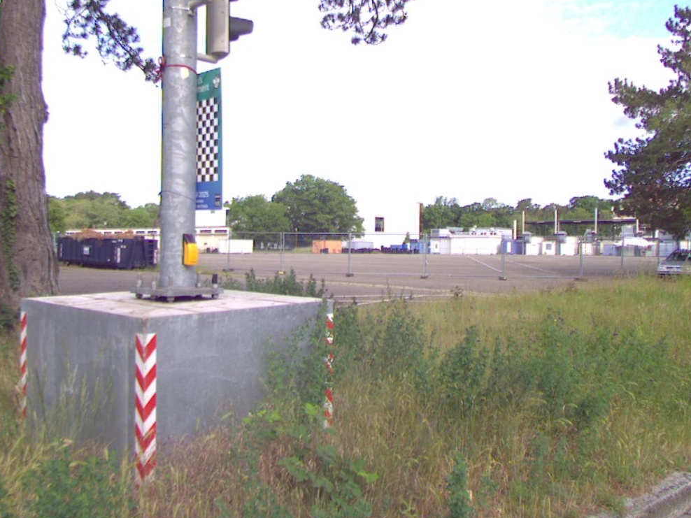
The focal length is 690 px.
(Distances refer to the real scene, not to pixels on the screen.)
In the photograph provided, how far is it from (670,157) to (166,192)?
37701 mm

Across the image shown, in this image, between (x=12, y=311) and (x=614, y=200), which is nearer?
(x=12, y=311)

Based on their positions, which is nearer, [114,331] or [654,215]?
[114,331]

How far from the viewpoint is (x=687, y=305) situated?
12348 millimetres

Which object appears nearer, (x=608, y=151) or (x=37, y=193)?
(x=37, y=193)

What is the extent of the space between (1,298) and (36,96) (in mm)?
2215

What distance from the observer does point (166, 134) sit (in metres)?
4.25

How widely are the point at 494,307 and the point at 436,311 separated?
101cm

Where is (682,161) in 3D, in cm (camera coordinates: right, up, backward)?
(1760, 496, -3733)

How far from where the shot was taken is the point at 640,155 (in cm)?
3713

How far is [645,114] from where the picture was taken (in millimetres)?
38737

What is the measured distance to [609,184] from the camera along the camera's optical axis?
1546 inches

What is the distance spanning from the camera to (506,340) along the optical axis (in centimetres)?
893

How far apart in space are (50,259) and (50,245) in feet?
0.49

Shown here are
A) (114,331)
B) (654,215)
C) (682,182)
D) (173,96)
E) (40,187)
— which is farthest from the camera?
(654,215)

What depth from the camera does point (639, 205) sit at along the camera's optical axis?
1440 inches

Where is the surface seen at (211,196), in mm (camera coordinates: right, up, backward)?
(-850, 381, -4340)

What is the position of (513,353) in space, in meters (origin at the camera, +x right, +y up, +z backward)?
(1.66, -0.91, -7.06)

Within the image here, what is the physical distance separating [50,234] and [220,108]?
4299 millimetres

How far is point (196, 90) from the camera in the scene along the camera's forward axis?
431cm

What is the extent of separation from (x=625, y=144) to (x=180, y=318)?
36924 mm

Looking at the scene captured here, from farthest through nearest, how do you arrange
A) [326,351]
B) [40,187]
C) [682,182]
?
[682,182]
[40,187]
[326,351]

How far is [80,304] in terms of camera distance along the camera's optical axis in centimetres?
382
